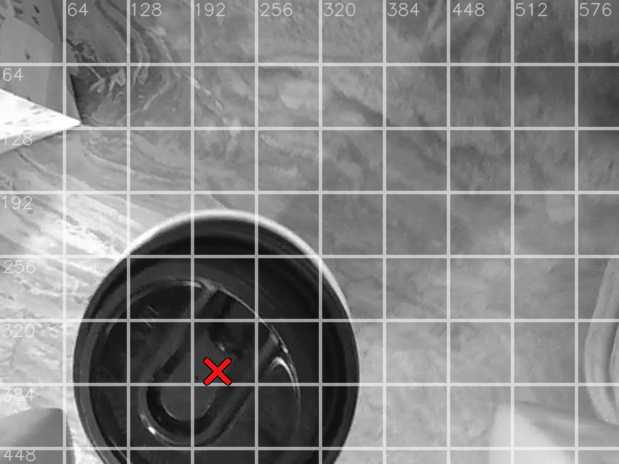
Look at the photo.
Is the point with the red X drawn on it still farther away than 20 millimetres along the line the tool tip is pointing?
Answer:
yep
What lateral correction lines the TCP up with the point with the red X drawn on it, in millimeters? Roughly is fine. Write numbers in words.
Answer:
left by seventeen millimetres
